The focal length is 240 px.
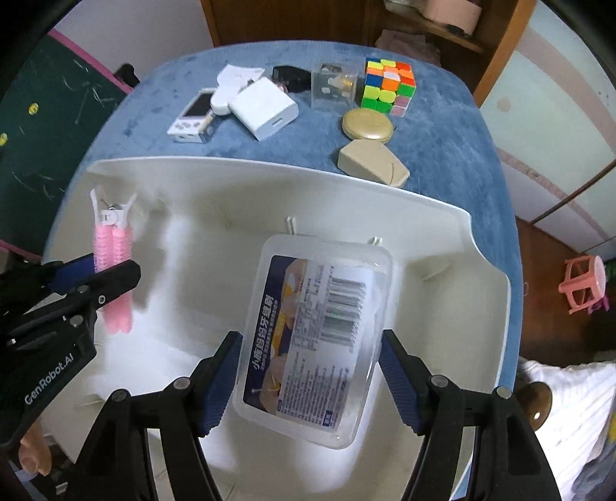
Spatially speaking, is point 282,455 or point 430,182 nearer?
point 282,455

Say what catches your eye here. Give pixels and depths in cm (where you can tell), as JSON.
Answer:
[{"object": "white tray", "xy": [443, 208], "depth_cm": 10.1}, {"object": "clear plastic box", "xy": [316, 332]}]

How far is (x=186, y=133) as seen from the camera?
0.200 meters

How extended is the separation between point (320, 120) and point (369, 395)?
0.265 metres

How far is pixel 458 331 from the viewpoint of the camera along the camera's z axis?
121mm

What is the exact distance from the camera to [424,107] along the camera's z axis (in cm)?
22.8

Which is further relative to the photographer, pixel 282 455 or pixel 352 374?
pixel 282 455

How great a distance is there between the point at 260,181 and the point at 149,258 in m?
0.142

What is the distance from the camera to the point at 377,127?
0.197m

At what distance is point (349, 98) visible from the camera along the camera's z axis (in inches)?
8.46

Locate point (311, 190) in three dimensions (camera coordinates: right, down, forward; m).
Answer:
(0.000, -0.042, 0.117)

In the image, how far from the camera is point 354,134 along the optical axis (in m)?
0.201

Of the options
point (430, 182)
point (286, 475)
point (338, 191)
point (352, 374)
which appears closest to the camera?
point (352, 374)

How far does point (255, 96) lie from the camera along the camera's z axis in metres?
0.184

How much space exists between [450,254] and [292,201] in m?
0.105

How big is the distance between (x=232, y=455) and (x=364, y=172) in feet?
0.847

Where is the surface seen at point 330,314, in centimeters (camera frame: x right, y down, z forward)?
(0.7, 1.5, 8.3)

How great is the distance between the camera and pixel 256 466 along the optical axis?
14.1 cm
